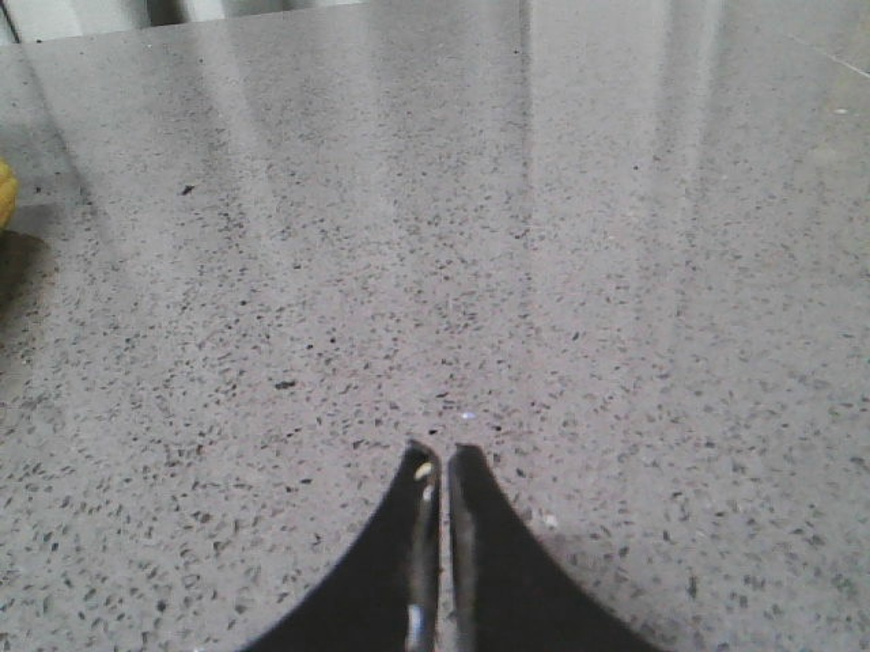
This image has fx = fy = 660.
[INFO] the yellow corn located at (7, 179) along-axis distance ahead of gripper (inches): 7.4
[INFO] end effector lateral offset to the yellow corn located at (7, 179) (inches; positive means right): -7.1
